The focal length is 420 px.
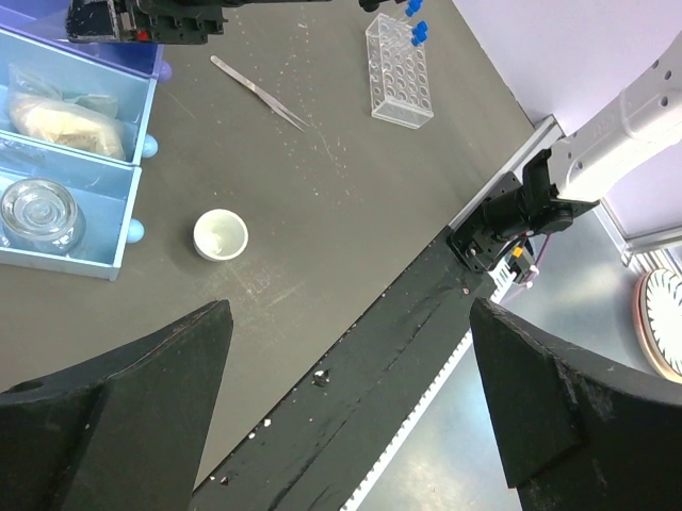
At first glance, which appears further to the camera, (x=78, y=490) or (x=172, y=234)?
(x=172, y=234)

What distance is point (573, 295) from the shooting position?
0.676 m

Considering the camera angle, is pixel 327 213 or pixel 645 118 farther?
pixel 327 213

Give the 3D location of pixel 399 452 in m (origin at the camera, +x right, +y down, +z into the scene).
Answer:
(0.056, 0.209, 0.439)

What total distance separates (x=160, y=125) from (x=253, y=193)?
10.6 centimetres

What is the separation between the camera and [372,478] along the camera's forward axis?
0.415 meters

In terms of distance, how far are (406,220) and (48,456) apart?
0.485m

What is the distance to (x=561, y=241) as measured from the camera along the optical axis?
27.26 inches

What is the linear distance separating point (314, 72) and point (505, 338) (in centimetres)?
46.7

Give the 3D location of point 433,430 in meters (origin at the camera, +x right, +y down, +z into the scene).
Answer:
(0.098, 0.197, 0.468)

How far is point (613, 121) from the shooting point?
1.248ft

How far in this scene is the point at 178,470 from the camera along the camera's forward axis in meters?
0.105

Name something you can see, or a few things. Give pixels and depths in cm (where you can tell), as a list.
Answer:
- clear round dish (41,208)
- clear tube rack (400,69)
- thin metal rod (261,94): 45.4 cm
- small white cup (221,234): 38.2 cm

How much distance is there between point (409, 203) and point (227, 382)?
0.308 m

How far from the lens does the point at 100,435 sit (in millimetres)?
73

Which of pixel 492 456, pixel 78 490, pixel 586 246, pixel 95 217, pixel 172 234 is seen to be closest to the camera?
pixel 78 490

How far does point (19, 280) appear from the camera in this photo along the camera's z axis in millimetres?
308

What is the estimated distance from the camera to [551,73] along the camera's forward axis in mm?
734
